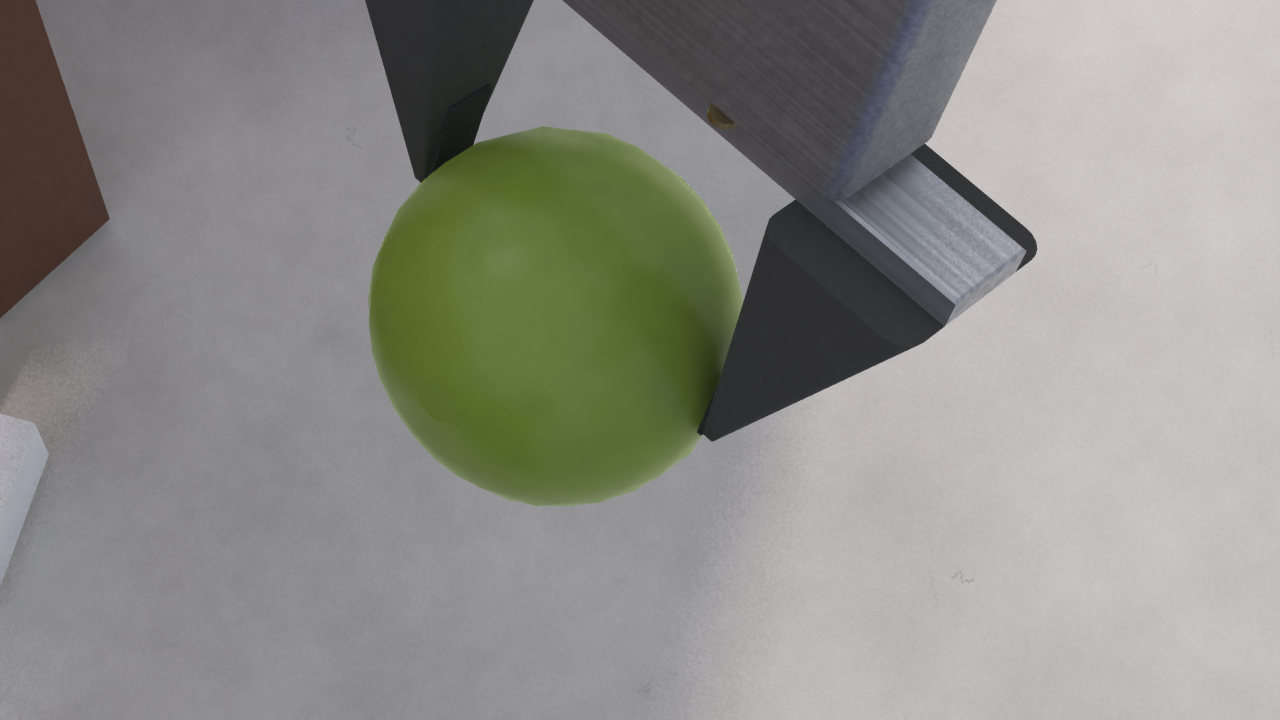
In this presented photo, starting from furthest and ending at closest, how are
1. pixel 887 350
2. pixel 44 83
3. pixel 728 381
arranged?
pixel 44 83 > pixel 728 381 > pixel 887 350

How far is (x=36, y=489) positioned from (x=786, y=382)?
0.28 meters

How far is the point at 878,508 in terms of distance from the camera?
744mm

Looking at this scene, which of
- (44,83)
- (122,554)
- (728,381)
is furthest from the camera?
(122,554)

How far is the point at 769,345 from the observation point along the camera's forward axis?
50.5 centimetres

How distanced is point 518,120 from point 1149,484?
0.17m

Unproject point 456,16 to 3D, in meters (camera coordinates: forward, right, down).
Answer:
(0.522, -0.029, -0.054)

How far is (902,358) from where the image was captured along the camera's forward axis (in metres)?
0.76

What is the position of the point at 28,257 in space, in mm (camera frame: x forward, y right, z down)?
(744, -138, -23)

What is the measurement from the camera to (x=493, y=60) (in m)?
0.55

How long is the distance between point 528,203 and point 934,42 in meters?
0.09

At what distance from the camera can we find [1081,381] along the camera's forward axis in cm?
75.5

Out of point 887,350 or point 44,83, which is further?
point 44,83

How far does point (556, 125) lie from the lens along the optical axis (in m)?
0.78

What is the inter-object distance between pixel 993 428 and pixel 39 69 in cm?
22.8

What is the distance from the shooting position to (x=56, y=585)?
734mm

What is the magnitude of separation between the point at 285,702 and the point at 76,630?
5.0 centimetres

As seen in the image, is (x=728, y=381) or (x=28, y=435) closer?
(x=728, y=381)

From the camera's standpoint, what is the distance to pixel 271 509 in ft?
2.43

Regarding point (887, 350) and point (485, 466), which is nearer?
point (887, 350)

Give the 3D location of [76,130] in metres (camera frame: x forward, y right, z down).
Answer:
(0.718, -0.122, -0.050)

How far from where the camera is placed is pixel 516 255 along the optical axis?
0.52 metres

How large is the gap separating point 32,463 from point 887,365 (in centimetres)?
19.4
